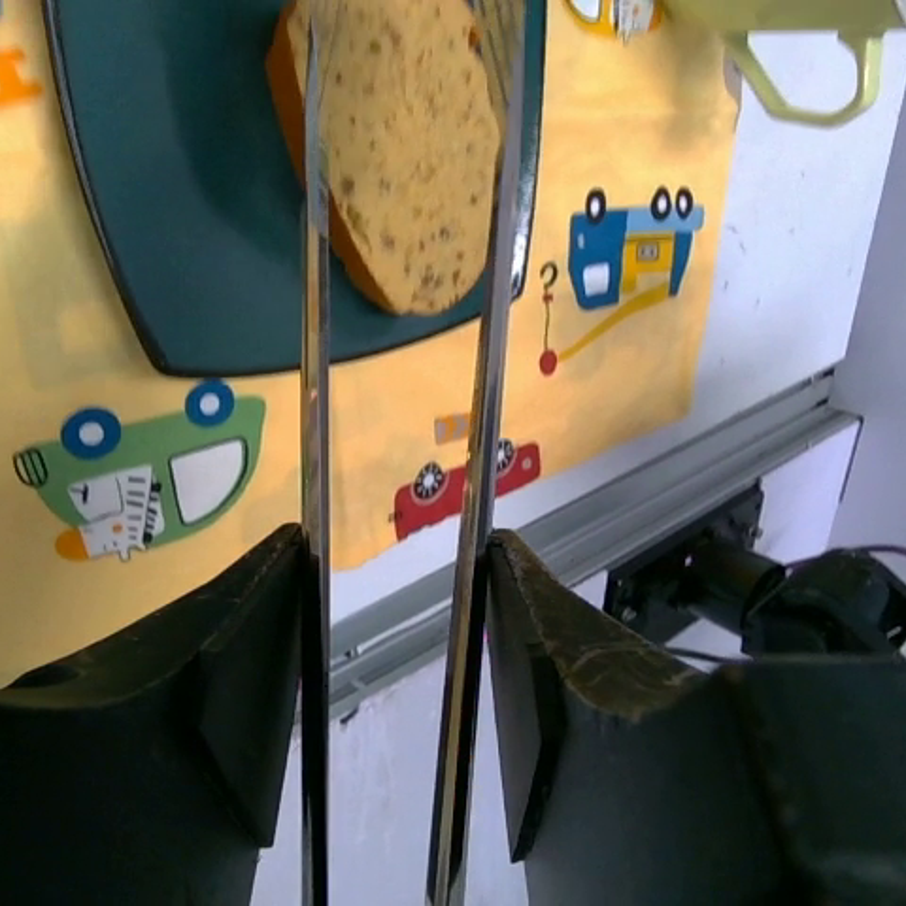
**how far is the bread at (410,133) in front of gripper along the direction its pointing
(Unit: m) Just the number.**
0.160

